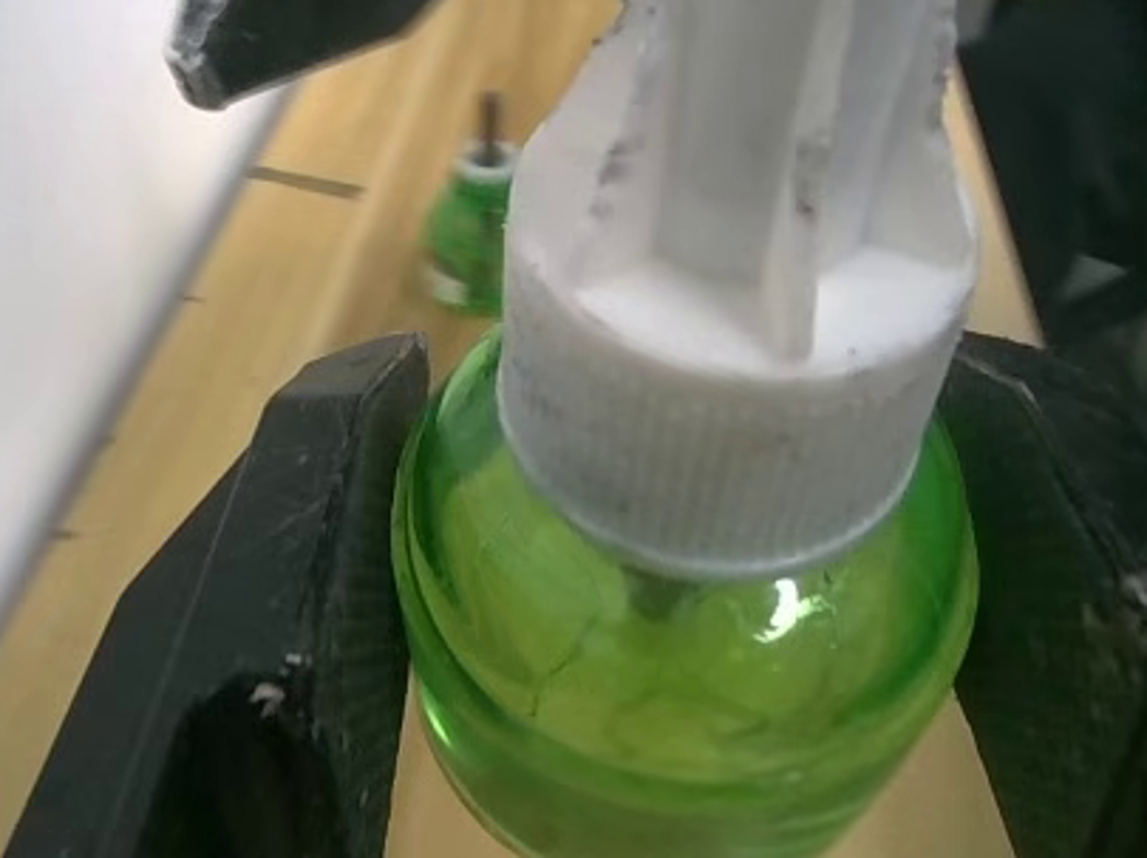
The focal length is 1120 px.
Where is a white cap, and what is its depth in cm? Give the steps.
Location: (743, 250)
Opposite edges: (524, 150), (956, 176)
Apparent span = √((956 − 524)² + (176 − 150)²) = 433 px
Actual span ≈ 2.4 cm
Distance = focal length × actual span / apparent span = 1120 × 2.4 / 433 = 6.2 cm
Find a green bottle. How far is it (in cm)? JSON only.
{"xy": [686, 562], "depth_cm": 6.4}
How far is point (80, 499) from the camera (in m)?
0.31
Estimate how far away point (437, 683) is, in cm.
7.2
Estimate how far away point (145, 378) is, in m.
0.34
